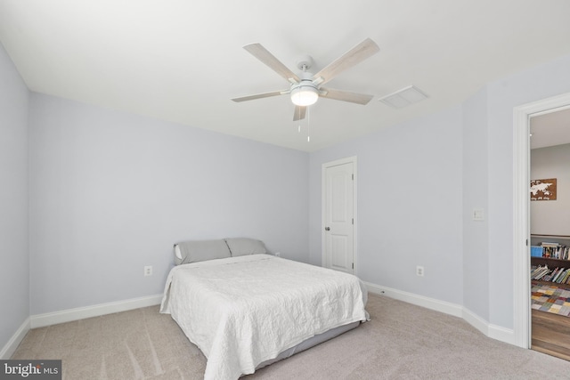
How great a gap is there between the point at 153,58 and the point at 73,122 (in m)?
1.54

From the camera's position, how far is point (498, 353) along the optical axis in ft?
7.04

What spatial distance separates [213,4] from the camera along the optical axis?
5.15ft

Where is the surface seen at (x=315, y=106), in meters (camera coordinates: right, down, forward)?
(0.35, -0.95, 3.03)

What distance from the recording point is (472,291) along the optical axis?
2705 mm

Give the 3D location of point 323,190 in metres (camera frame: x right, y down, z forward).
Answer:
(0.69, 0.00, 4.71)

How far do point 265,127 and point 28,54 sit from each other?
2391 mm

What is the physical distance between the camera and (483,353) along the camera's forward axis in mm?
2150

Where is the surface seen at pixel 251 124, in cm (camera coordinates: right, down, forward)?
(-45, -89, 359)

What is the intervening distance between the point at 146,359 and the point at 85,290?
137 cm

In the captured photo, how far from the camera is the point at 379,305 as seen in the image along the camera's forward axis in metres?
3.24

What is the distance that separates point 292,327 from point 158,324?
5.01 feet

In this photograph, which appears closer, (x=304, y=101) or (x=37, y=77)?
(x=304, y=101)

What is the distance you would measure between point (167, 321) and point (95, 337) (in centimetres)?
62

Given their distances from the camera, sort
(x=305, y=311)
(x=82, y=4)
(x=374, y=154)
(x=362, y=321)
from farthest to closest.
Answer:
(x=374, y=154) → (x=362, y=321) → (x=305, y=311) → (x=82, y=4)

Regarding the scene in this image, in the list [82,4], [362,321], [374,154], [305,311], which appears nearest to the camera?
[82,4]

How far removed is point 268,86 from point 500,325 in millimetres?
3023

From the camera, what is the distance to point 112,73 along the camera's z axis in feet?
7.65

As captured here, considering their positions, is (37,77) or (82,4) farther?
(37,77)

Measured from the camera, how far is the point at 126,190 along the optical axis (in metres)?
3.17

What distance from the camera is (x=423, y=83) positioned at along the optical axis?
8.19 feet

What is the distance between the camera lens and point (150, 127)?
3373mm

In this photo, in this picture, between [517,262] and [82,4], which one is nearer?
[82,4]
